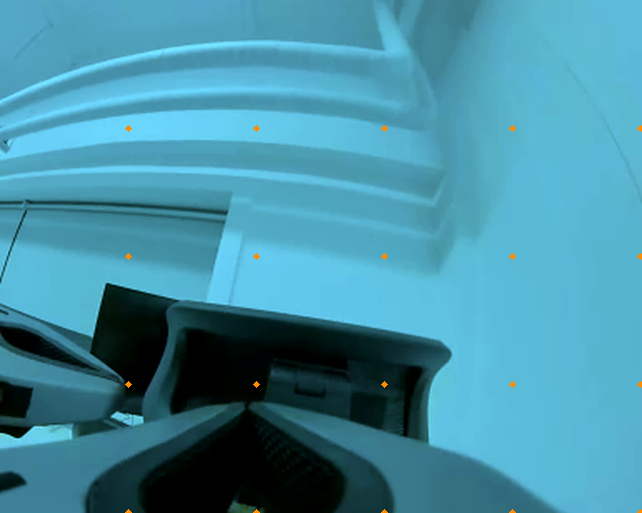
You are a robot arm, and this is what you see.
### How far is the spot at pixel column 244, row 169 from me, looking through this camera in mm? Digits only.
1222

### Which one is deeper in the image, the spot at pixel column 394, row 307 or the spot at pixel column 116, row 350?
spot at pixel column 394, row 307

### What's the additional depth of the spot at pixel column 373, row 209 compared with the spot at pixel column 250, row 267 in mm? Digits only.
220

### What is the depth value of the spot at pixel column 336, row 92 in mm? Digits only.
927

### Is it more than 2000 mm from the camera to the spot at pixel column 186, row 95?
No

